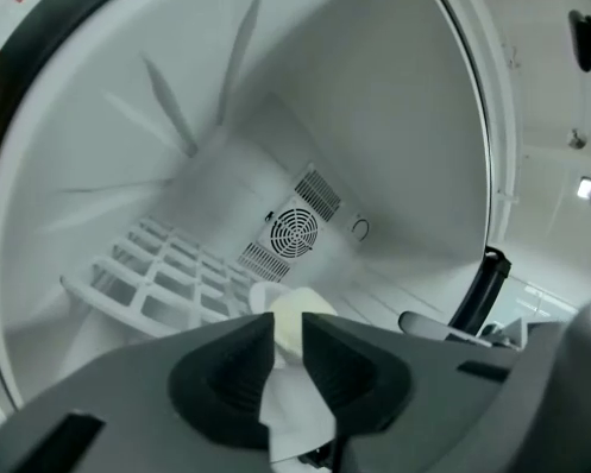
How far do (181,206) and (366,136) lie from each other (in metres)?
0.24

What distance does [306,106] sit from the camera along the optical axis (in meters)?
0.19

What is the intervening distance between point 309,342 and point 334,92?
0.719 ft

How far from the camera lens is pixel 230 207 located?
22.8 cm

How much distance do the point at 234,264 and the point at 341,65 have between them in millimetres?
270

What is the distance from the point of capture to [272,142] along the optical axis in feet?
0.73

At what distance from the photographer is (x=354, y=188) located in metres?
0.30

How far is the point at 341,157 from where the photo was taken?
0.25m

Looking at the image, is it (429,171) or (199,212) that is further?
(199,212)

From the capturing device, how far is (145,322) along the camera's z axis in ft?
0.22

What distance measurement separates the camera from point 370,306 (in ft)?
1.00

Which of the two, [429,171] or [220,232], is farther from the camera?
[220,232]

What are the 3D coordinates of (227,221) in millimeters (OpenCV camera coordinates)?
(-92, -20, 233)

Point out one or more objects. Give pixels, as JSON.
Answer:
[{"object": "wire shelf", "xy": [153, 279]}]

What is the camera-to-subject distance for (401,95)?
11.1 centimetres

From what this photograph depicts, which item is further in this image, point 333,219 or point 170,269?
point 333,219

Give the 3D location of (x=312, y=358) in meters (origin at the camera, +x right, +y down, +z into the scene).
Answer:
(0.010, 0.072, 0.095)
